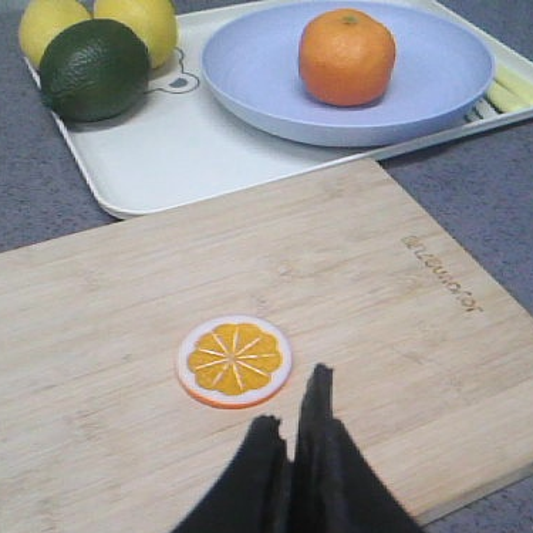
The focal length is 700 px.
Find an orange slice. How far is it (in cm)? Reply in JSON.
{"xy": [235, 356], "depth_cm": 34.6}
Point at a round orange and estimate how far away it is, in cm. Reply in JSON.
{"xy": [348, 50], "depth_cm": 49.3}
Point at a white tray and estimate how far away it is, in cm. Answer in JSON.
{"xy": [181, 149], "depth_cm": 50.3}
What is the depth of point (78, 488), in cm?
29.6
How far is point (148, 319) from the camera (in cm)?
36.7
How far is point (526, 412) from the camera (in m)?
0.33
